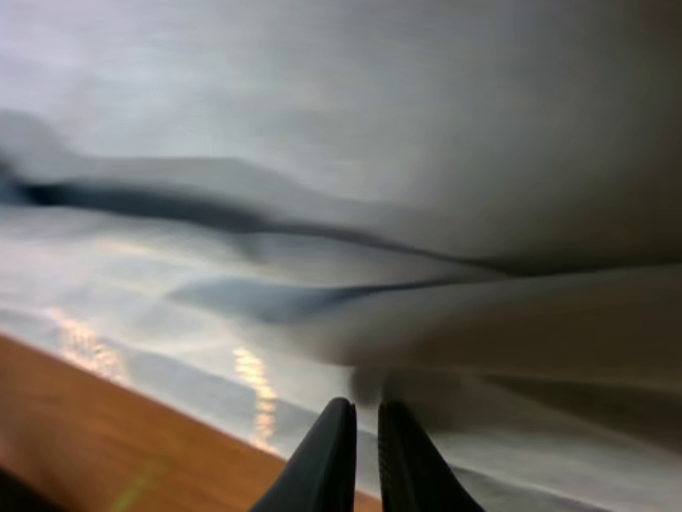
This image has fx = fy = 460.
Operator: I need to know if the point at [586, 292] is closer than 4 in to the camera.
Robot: yes
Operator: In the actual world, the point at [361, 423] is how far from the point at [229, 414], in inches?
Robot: About 2.0 in, straight-line.
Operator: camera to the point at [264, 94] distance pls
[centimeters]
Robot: I'd estimate 7.3 cm.
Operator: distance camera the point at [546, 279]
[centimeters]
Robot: 6.6 cm.
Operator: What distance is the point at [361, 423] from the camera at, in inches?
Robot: Depth: 4.0 in.
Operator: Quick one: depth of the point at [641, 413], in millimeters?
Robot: Its depth is about 68 mm.
